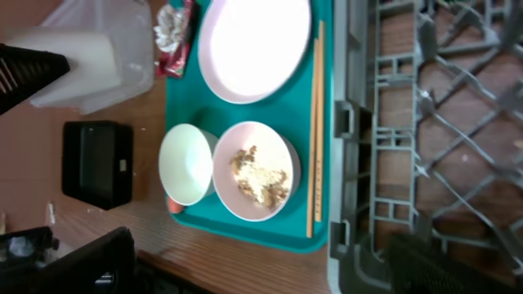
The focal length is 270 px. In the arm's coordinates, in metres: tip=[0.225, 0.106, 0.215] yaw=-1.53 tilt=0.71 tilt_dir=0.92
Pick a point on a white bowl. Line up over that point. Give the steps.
White bowl: pixel (188, 143)
Spot straight below the gripper: (358, 189)
Error right in the image ≈ -0.279 m
Error up in the image ≈ 0.038 m
Image right, in the arm's axes = (cos(yaw), sin(yaw)) = (cos(-1.53), sin(-1.53)) = (0.041, -0.999)
Image up, in the arm's axes = (-sin(yaw), cos(yaw)) = (0.999, 0.041)
Move = error right × image right + error up × image up = -0.279 × (0.041, -0.999) + 0.038 × (0.999, 0.041) = (0.027, 0.280) m
Target = tip + move = (0.225, 0.106) + (0.027, 0.280) = (0.252, 0.386) m
Length of the move = √(0.027² + 0.280²) = 0.281 m
Lined up before moving (within 0.02 m)? 0.281 ≥ 0.02, so no
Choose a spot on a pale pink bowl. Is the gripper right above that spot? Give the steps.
Pale pink bowl: pixel (248, 134)
Spot straight below the gripper: (358, 189)
Error right in the image ≈ -0.154 m
Error up in the image ≈ 0.050 m
Image right, in the arm's axes = (cos(yaw), sin(yaw)) = (cos(-1.53), sin(-1.53)) = (0.041, -0.999)
Image up, in the arm's axes = (-sin(yaw), cos(yaw)) = (0.999, 0.041)
Move = error right × image right + error up × image up = -0.154 × (0.041, -0.999) + 0.050 × (0.999, 0.041) = (0.044, 0.156) m
Target = tip + move = (0.225, 0.106) + (0.044, 0.156) = (0.269, 0.262) m
Length of the move = √(0.044² + 0.156²) = 0.162 m
Lined up (within 0.02 m)? 0.162 ≥ 0.02, so no
